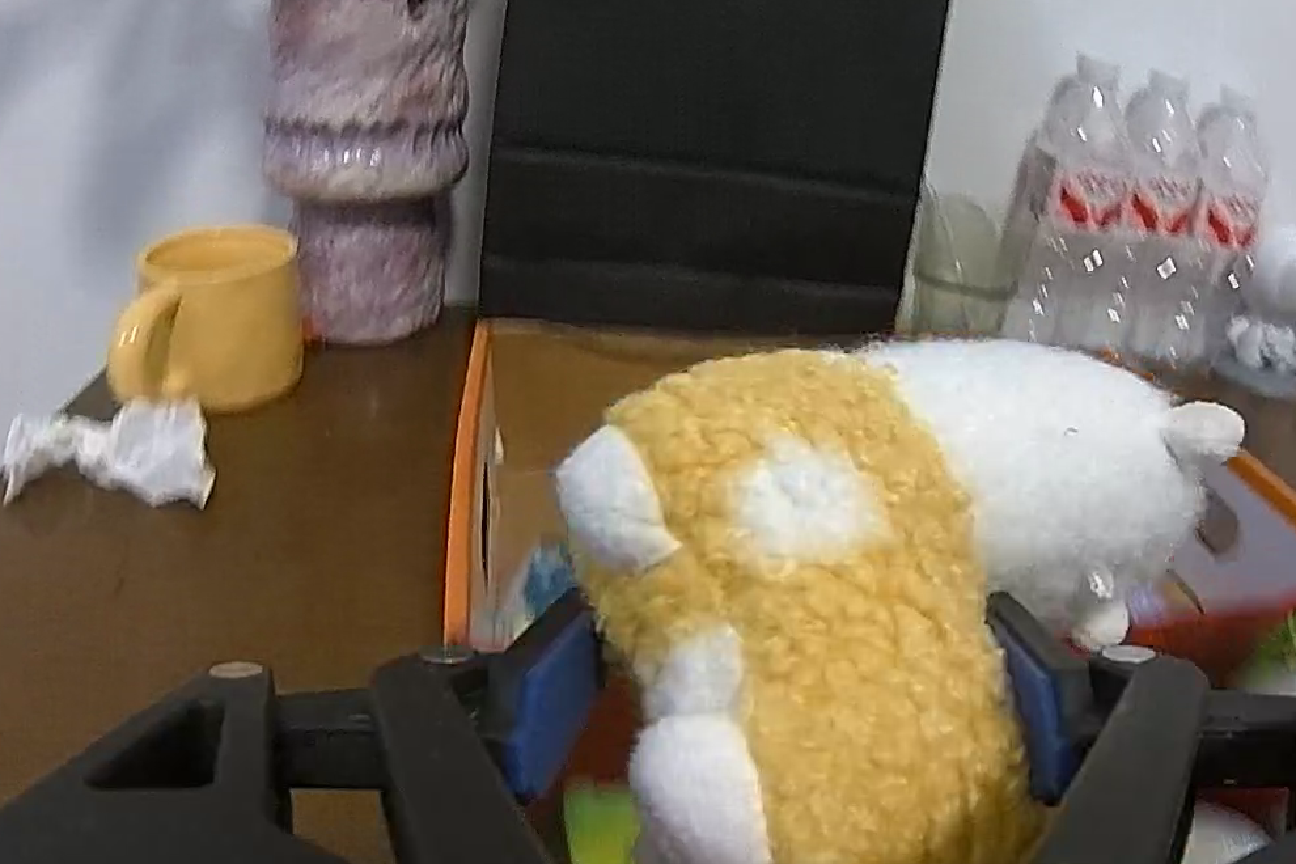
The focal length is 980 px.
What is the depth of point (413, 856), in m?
0.064
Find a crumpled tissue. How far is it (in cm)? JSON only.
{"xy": [111, 450], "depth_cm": 37.1}
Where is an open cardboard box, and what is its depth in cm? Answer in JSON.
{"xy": [465, 464], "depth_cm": 30.9}
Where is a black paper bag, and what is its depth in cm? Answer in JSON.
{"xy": [720, 84], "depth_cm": 53.6}
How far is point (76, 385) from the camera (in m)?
0.642
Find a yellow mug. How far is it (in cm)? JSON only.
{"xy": [216, 320], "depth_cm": 43.7}
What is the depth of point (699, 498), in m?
0.119
